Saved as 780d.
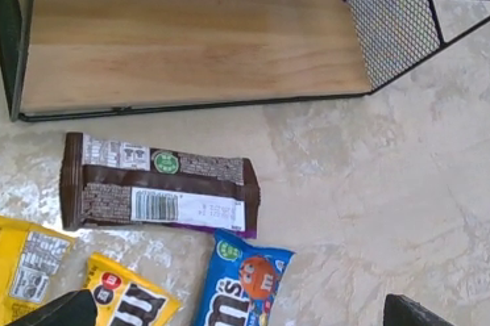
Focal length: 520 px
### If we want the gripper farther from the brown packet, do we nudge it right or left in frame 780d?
right

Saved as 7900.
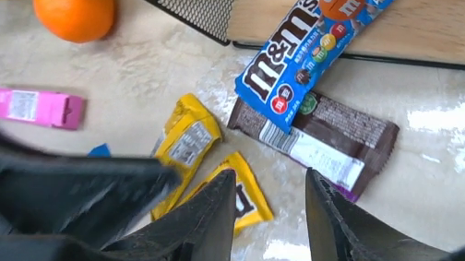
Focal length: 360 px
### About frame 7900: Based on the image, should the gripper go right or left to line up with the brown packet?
right

